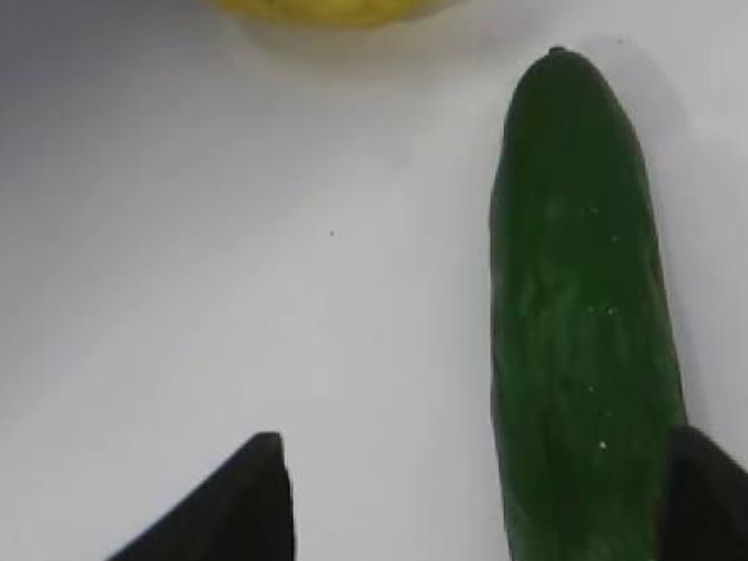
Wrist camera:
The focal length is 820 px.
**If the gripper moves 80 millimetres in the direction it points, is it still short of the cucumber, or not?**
no

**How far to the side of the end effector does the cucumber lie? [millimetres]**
23 right

